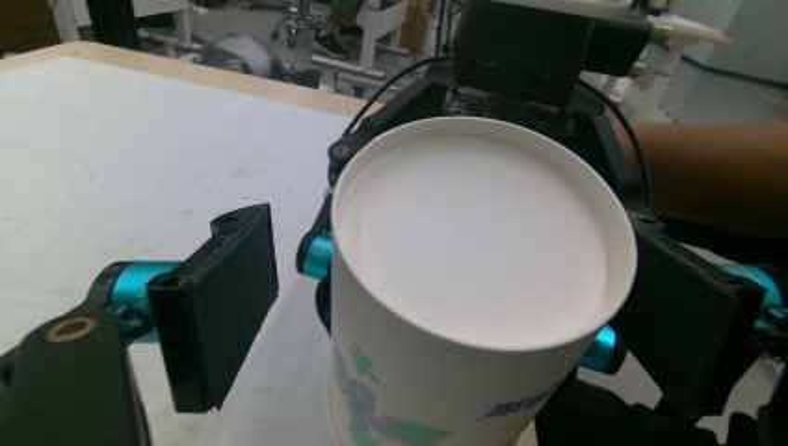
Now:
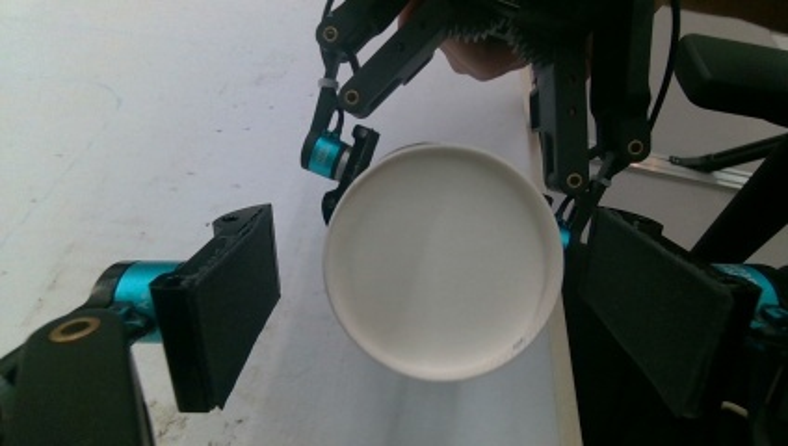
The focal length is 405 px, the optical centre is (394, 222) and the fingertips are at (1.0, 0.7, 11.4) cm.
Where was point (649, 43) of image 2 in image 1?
[619, 146]
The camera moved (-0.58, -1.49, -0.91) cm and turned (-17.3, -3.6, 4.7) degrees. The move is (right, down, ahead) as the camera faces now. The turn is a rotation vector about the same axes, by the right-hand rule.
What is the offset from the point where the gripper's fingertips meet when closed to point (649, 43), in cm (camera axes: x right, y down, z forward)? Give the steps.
Same point in image 1: (619, 146)
Lens distortion: small
Without the rotation = (619, 146) rotated by (17.3, 3.6, -4.7) degrees = (671, -23)
Shift in y = -23 − 43 = -66 px
Pixels from centre = -23 − 222 = -245 px
Depth = (focal length × move down − pixels from centre × move ahead) ÷ shift = (405 × (-1.49) − (-245) × (-0.91)) ÷ (-66) = (-603.45 − 222.95) ÷ (-66) = -826.4 ÷ (-66) = 12.5 cm
Right of the camera = (x − centre x) × depth ÷ focal length = (649 − 394) × 12.5 ÷ 405 = 7.9 cm
Down from the camera = (y − centre y) × depth ÷ focal length = (43 − 222) × 12.5 ÷ 405 = -5.5 cm
Offset = (right, down, depth) − fingertips = (7.9, -5.5, 12.5) − (1.0, 0.7, 11.4) = (6.9, -6.2, 1.1) cm
If I closed now, would that point be between the fingertips? no
